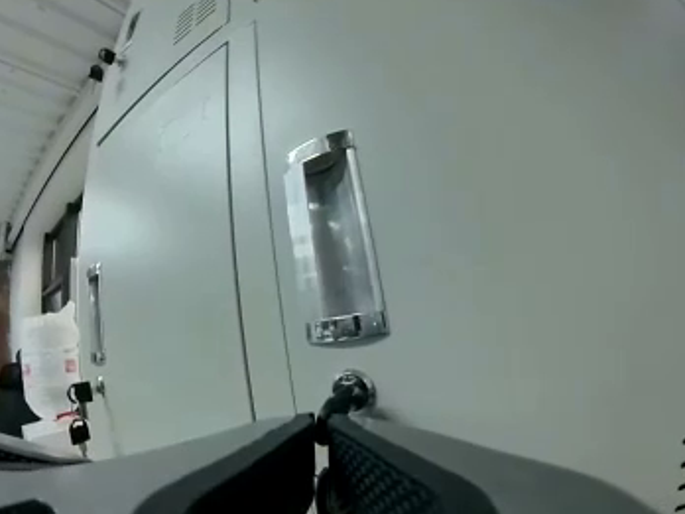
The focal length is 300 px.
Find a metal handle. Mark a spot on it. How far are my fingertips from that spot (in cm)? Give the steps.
Where the fingertips would meet: at (302, 415), depth ≈ 10.7 cm
Metal handle: at (333, 245), depth ≈ 14.6 cm
Forward = object depth - fingertip depth = 14.6 - 10.7 = 3.9 cm
Right of the fingertips ≈ 1.3 cm
Down from the fingertips ≈ -6.8 cm
Distance = √(forward² + right² + down²) = √(3.9² + 1.3² + (-6.8)²) = 7.9 cm
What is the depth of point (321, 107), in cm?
15.7
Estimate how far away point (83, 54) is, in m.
1.32
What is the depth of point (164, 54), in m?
0.27
